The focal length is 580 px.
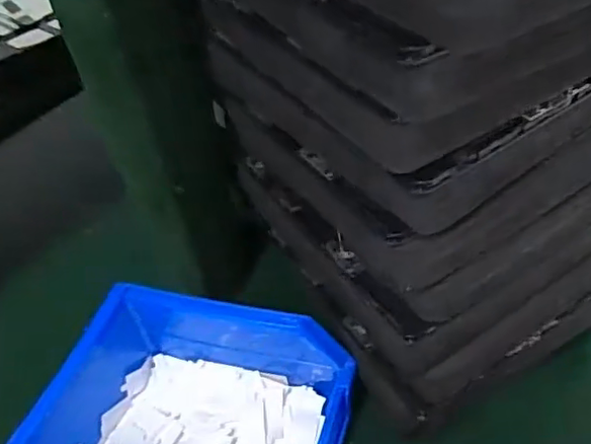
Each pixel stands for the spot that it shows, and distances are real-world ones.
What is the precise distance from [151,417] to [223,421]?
0.043 m

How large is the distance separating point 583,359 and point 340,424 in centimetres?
15.7

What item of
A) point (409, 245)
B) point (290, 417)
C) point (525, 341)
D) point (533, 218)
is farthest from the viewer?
point (290, 417)

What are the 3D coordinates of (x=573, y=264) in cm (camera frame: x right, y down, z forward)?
(15.0, 2.3, 30.1)

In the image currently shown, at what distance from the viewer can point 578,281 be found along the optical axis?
310 mm

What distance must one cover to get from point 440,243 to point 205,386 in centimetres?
19.3

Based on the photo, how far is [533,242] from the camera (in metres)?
0.269

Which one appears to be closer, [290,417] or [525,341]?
[525,341]

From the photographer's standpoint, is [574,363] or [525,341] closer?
[525,341]

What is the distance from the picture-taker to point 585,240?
0.297 metres

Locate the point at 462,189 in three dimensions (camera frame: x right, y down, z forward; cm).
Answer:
(6.4, -1.3, 21.7)

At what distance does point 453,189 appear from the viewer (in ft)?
0.699

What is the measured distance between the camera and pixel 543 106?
8.99 inches

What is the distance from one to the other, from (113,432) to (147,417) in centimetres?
2.1

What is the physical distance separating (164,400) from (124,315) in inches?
2.18

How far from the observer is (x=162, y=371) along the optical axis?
37.8 centimetres

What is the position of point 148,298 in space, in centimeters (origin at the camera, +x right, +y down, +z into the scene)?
(-8.7, 4.6, 36.4)

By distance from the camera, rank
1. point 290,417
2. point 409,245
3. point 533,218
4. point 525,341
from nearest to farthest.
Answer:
point 409,245
point 533,218
point 525,341
point 290,417

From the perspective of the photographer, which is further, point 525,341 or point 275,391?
point 275,391

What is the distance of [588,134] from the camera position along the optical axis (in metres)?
0.258

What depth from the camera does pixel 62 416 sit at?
0.323m

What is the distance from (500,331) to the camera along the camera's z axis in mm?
287

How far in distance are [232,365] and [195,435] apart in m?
0.045
